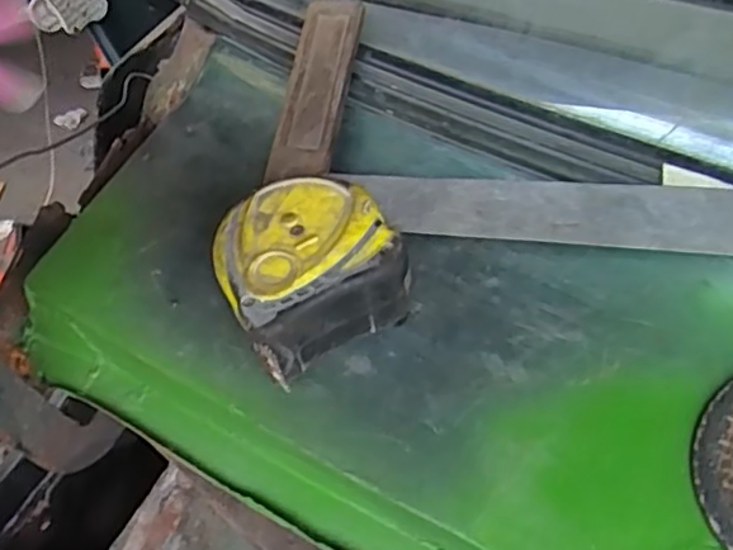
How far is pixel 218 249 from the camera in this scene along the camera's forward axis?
0.257 m

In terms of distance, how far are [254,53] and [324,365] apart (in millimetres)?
187

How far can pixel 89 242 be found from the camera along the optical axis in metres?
0.317

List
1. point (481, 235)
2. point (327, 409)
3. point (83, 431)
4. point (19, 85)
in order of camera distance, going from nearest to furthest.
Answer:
1. point (327, 409)
2. point (481, 235)
3. point (83, 431)
4. point (19, 85)

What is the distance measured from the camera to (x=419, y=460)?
0.785ft

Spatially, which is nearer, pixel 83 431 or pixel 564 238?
pixel 564 238

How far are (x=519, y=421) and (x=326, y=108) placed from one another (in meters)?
0.163

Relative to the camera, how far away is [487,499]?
0.229m

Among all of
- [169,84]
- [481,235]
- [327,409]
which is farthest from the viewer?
[169,84]

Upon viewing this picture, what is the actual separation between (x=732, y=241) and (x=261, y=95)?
0.225 m

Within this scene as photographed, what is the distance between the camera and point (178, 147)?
352 millimetres

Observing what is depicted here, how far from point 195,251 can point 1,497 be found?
0.223 meters

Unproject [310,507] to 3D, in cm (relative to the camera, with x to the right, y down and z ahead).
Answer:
(-2.1, 8.6, 26.2)

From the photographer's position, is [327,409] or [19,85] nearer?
[327,409]

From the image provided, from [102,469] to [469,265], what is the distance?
1.208 feet

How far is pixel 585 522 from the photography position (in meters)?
0.223

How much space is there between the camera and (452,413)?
248mm

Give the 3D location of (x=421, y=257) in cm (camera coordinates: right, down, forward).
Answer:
(2.3, -0.7, 28.9)

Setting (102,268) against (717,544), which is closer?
(717,544)

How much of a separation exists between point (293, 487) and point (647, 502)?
0.410ft

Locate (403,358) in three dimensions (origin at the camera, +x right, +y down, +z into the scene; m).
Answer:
(0.014, 0.031, 0.263)

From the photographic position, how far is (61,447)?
12.19 inches

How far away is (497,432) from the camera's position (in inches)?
9.51
